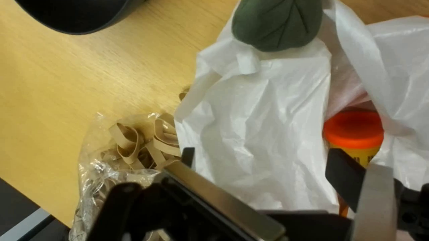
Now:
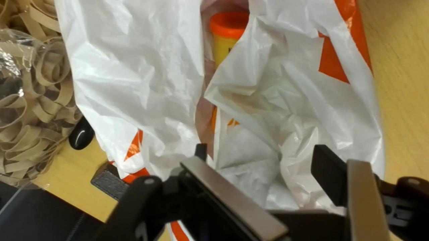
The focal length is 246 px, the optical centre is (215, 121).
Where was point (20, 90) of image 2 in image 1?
hidden
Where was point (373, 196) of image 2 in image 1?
on the gripper
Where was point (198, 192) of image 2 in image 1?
on the gripper
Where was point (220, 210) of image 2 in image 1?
on the gripper
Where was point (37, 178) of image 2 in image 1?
out of view
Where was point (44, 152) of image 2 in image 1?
out of view
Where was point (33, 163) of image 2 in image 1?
out of view
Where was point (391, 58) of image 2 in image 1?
out of view
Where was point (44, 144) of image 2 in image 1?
out of view
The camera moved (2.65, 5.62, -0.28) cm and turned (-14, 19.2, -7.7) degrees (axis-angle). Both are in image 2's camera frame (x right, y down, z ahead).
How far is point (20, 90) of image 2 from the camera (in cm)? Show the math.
Match in image 1: hidden, so can't triangulate
Estimated depth ~ 25.8 cm
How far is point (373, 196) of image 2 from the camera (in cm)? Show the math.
Match in image 1: it moves with the camera, so can't triangulate
Estimated depth ~ 9.6 cm
